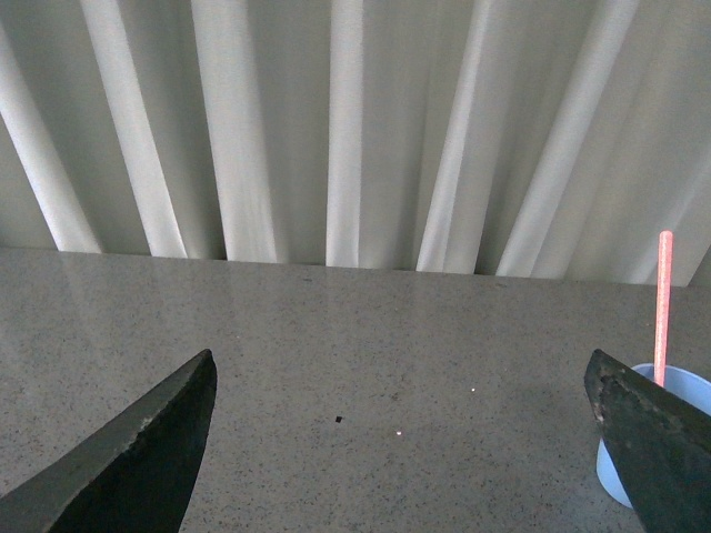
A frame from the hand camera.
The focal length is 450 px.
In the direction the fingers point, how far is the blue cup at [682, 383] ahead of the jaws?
Roughly 17.7 centimeters
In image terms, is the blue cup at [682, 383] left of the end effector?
No
